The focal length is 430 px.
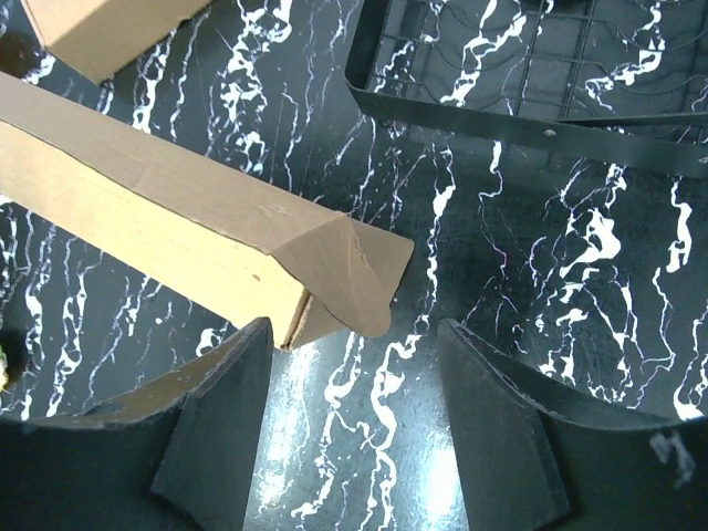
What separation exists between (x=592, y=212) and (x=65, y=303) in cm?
50.5

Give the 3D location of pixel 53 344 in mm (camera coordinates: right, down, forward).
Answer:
(-316, 77, 445)

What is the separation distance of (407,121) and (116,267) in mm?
319

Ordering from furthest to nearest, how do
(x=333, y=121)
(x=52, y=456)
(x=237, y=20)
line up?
(x=237, y=20), (x=333, y=121), (x=52, y=456)

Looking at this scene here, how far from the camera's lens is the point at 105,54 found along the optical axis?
1.441ft

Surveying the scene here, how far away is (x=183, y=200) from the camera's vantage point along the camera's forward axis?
0.171m

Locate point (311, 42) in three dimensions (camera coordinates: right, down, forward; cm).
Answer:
(-4.5, -21.6, 40.9)

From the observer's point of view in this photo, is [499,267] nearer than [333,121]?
Yes

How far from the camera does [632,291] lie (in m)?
0.320

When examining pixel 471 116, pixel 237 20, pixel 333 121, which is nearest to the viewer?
pixel 471 116

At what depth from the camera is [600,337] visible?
1.056 ft

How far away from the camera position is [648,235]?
32.1 centimetres

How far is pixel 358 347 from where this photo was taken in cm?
36.6

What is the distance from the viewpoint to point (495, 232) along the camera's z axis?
13.74 inches

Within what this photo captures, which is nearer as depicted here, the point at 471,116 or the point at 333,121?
the point at 471,116

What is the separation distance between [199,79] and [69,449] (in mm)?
462

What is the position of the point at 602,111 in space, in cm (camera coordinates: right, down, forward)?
(19.3, -12.6, 33.9)

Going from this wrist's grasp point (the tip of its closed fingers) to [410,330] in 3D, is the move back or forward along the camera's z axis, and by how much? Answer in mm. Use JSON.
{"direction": "forward", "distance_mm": 208}

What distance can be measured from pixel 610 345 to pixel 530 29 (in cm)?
26.5

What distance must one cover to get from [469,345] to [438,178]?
0.273 metres

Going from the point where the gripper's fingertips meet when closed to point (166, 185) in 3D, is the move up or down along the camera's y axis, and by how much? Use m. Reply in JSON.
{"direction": "up", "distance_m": 0.055}

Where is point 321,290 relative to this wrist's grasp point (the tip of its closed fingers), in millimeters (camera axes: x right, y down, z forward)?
(-12, -12, 15)

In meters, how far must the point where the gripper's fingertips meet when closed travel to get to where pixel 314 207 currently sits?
0.061

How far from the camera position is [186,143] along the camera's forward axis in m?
0.430

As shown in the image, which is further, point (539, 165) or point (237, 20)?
point (237, 20)

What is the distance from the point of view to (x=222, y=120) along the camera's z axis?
423 mm

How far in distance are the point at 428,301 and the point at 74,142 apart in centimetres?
26.0
